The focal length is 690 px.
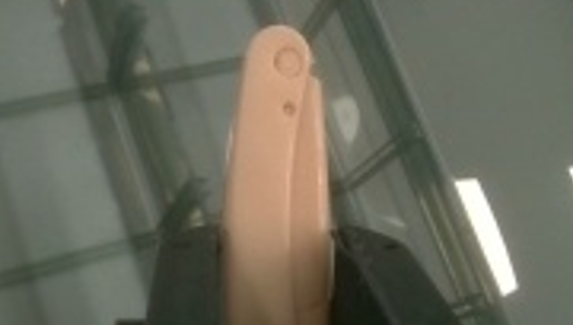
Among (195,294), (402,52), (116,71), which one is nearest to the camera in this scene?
(195,294)

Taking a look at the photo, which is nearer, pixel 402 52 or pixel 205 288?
pixel 205 288

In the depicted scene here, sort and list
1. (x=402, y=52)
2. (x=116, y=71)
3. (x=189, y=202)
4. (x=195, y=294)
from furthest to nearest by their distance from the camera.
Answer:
(x=402, y=52) > (x=116, y=71) > (x=189, y=202) > (x=195, y=294)

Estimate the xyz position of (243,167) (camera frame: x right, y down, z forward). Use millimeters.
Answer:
(-5, 1, 84)

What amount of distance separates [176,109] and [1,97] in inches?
2.03

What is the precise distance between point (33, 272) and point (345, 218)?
96 millimetres

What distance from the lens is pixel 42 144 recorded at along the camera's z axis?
0.638 ft

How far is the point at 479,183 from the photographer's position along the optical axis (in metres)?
0.242

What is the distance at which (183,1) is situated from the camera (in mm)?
228

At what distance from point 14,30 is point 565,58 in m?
0.198

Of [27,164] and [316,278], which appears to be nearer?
[316,278]

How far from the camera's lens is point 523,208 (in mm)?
245

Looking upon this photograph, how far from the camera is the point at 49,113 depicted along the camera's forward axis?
198mm

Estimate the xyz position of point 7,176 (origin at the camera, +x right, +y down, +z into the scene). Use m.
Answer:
(-0.078, 0.004, 0.188)

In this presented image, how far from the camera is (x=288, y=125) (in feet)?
0.280

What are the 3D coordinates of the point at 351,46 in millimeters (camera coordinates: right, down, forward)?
(19, -34, 216)

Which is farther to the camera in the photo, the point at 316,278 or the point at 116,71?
the point at 116,71

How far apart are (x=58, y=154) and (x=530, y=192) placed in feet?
0.520

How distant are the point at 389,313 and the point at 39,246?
134 mm

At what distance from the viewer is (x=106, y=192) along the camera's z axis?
0.196 meters

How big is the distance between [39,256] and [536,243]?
16.2 cm

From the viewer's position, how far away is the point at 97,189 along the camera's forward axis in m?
0.195

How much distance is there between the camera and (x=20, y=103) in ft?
0.645
